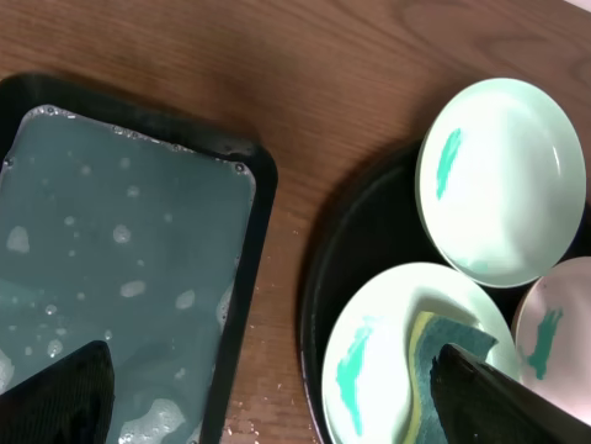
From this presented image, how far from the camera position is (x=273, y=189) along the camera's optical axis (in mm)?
294

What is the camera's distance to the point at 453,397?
8.7 centimetres

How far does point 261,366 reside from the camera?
0.976 feet

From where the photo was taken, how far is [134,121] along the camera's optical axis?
283 millimetres

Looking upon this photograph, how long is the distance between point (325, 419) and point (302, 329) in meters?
0.066

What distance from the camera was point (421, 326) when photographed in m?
0.332

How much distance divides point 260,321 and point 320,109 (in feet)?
0.612

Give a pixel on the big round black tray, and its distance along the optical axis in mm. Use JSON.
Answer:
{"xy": [356, 247], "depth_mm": 336}

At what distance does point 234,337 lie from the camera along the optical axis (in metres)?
0.276

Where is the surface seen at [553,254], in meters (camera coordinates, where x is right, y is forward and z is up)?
(0.237, 0.379, -0.030)

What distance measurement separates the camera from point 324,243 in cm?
32.4

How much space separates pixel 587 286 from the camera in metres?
0.396

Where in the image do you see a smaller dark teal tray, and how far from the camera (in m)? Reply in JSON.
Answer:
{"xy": [255, 247], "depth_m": 0.299}

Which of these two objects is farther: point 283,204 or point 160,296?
point 283,204

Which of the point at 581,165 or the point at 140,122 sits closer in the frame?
the point at 140,122

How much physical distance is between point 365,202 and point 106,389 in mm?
278

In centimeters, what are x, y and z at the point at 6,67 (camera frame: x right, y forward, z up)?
(-20.5, 27.0, 11.0)

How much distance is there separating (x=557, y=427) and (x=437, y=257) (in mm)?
314

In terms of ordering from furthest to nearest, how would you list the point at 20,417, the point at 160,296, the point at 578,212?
the point at 578,212 > the point at 160,296 > the point at 20,417
